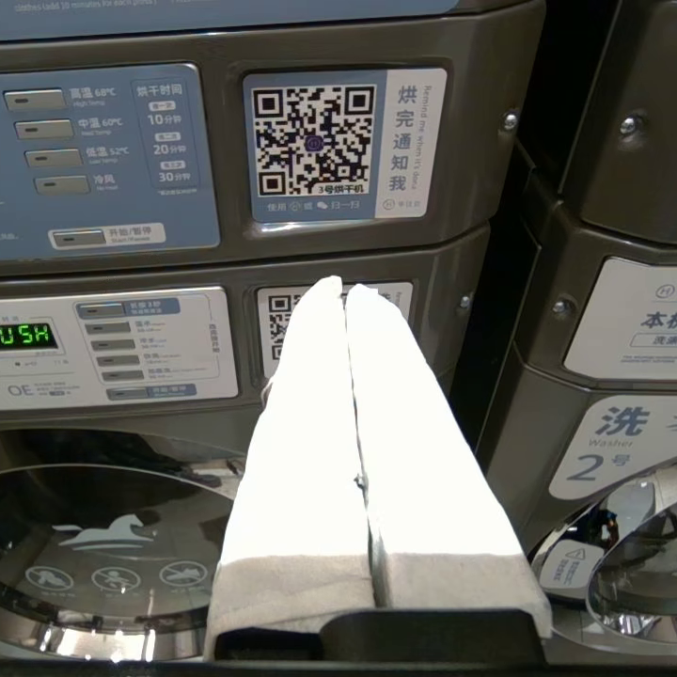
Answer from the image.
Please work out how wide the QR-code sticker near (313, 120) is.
2.4 inches.

